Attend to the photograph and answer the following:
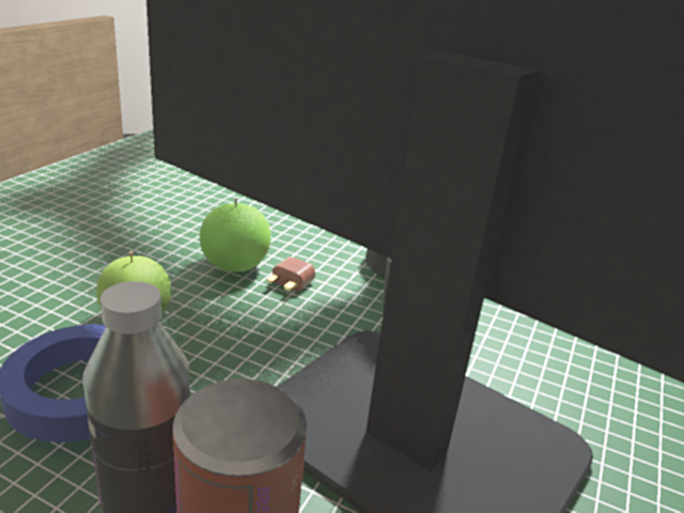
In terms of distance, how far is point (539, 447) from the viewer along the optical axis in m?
0.468

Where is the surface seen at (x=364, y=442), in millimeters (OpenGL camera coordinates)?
(17, -135, -453)

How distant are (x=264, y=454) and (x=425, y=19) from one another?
25.0 centimetres

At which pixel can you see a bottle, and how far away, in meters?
(135,402), 0.318 meters

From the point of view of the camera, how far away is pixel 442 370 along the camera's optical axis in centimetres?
39.8

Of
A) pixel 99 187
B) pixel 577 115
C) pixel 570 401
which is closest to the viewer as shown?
pixel 577 115

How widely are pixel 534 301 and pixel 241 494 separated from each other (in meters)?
0.200

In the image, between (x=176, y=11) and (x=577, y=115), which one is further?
(x=176, y=11)

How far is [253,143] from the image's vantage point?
0.472 meters

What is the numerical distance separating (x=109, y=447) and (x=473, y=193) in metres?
0.242

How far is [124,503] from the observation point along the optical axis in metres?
0.352

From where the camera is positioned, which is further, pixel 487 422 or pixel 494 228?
pixel 487 422

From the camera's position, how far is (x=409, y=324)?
0.402 metres

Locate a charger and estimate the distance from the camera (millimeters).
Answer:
[292, 274], 636 millimeters

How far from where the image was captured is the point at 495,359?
0.574 metres

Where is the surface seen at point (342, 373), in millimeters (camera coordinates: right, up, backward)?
(0, -97, -519)

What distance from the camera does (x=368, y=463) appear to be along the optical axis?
1.431 feet

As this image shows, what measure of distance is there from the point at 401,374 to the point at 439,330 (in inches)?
2.00

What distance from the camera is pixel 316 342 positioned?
570mm
